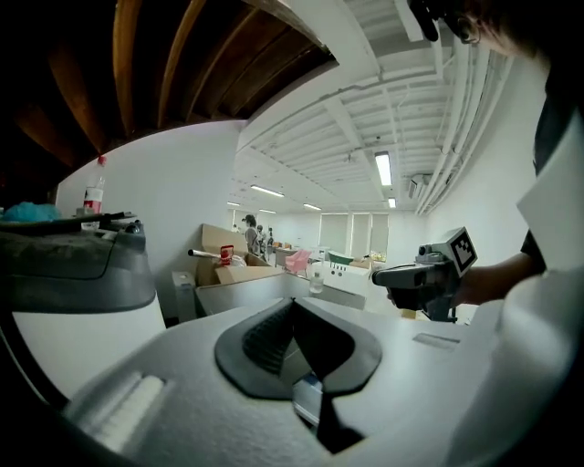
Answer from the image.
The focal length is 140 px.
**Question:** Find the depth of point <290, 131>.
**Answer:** Estimated at 186.0 centimeters.

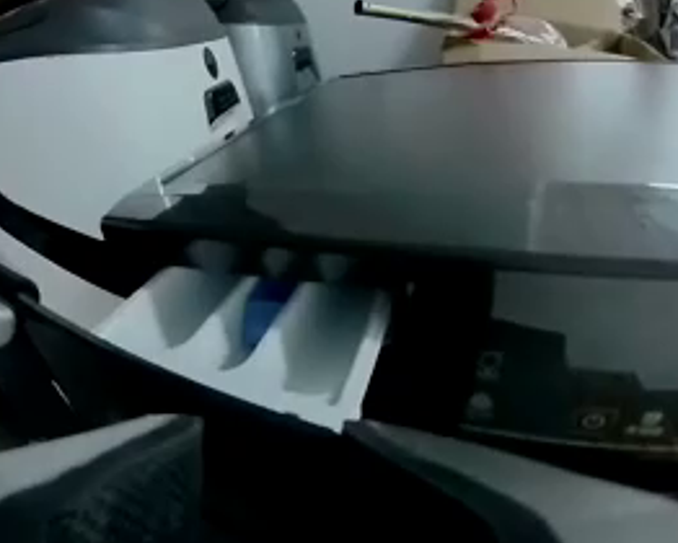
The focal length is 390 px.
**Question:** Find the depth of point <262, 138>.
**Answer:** Estimated at 30.3 centimeters.

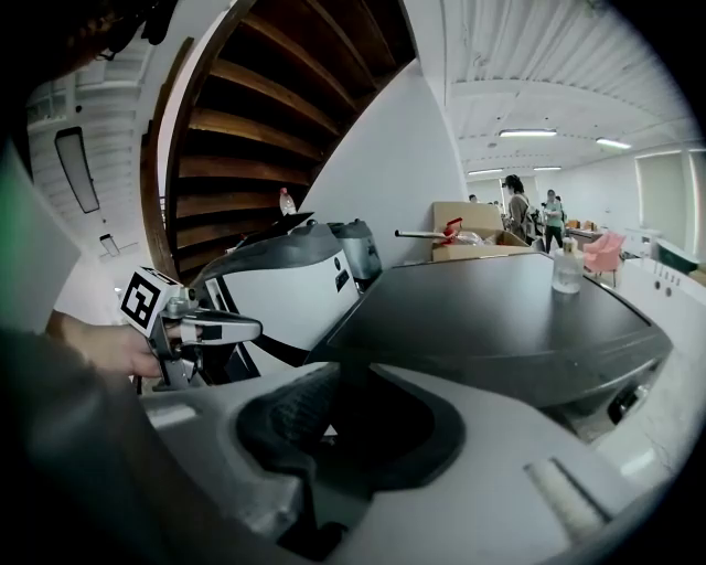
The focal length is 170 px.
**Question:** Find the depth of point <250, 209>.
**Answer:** Estimated at 124.7 centimeters.

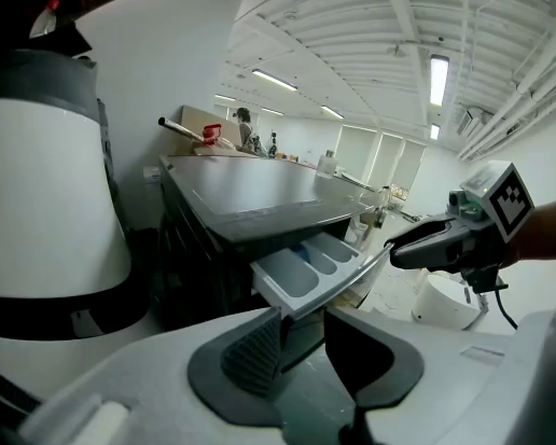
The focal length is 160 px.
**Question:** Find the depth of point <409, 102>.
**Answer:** Estimated at 237.5 centimeters.

